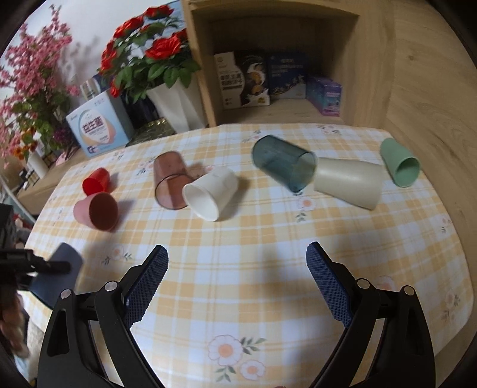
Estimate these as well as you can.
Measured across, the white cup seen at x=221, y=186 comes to 2.2 in.
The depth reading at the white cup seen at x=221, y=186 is 10.0 in.
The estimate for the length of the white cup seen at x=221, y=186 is 3.3 in.
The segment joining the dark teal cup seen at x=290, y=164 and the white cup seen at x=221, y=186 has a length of 4.1 in.
